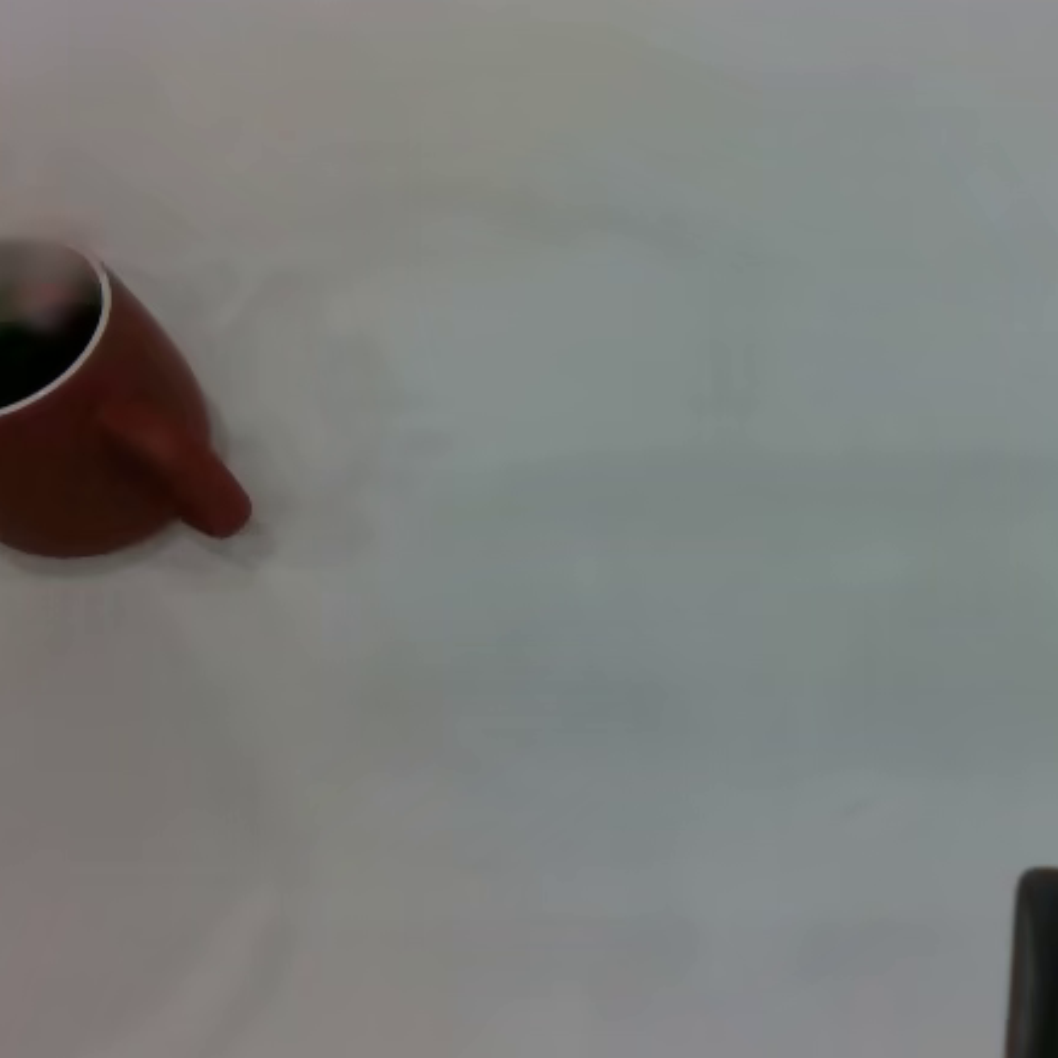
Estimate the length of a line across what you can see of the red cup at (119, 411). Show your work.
Real size ≈ 9.8 cm
Opposite edges: (119, 282), (119, 550)
Size in pixels = 550 - 282 = 268 px
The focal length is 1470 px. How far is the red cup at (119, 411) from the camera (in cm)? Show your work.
Distance = focal length · real size / size in pixels = 1470 · 9.8 / 268 = 53.8 cm
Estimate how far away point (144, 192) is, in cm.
62.6
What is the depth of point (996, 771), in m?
0.500
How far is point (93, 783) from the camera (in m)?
0.498
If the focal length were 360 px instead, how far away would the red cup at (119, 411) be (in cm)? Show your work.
Distance = focal length · real size / size in pixels = 360 · 9.8 / 268 = 13.2 cm
